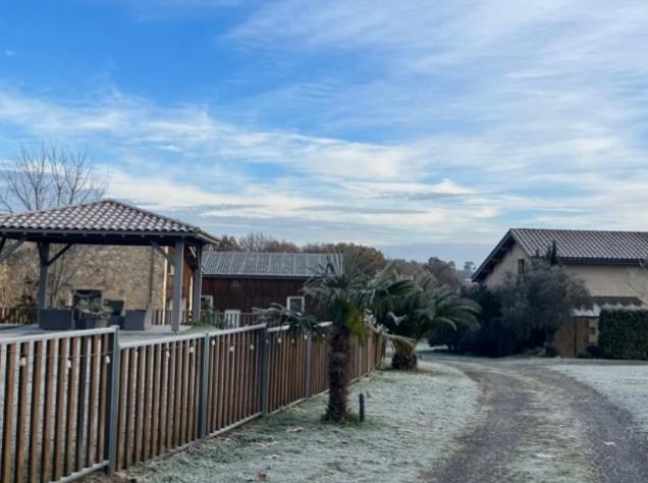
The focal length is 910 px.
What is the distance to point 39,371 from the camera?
22.4ft

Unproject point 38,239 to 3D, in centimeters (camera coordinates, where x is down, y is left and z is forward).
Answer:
(-6, 814, 2712)

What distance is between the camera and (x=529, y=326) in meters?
33.7

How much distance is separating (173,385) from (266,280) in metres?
41.1

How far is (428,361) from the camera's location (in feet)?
94.7

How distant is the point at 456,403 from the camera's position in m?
14.6

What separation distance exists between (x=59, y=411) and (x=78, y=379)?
34cm

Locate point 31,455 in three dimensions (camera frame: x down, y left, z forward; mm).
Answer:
(1523, 2067, 6778)

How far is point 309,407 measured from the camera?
13.1 meters

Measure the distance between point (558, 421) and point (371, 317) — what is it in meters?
3.05

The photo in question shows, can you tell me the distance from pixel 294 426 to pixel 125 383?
349 cm

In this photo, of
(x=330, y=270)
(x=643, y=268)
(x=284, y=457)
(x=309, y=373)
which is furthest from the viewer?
(x=643, y=268)

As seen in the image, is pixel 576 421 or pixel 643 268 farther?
pixel 643 268

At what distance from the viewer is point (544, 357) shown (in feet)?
107

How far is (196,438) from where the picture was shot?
32.0ft

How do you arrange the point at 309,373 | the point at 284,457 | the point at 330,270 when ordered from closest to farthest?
the point at 284,457, the point at 330,270, the point at 309,373

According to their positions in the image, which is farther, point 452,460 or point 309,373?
point 309,373

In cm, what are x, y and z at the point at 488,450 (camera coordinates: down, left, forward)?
(232, -182, 995)

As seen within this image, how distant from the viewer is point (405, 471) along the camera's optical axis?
28.0ft

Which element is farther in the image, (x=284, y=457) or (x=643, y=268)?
(x=643, y=268)

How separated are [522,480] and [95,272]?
111ft

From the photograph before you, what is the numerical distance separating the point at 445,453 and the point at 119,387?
11.8 ft

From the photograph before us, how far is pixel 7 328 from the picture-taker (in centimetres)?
2938
